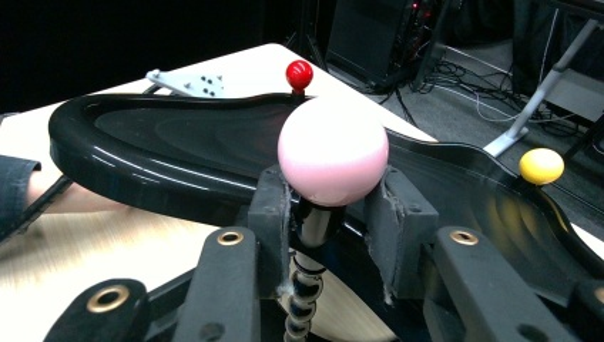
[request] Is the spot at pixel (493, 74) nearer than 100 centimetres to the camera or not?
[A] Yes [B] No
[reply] [B]
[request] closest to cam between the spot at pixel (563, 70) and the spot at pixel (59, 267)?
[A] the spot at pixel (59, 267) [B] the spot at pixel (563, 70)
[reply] [A]
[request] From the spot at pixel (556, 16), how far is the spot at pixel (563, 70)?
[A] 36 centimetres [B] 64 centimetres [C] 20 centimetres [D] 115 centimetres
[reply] [A]
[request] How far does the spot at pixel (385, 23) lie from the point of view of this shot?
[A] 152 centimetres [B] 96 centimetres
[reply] [A]
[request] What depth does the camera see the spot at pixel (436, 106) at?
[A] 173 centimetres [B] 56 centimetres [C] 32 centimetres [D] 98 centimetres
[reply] [A]
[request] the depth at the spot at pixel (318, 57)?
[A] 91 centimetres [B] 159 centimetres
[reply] [B]
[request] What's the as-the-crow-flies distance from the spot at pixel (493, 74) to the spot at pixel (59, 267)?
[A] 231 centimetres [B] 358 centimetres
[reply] [A]
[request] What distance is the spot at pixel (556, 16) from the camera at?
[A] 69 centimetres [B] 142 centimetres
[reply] [B]
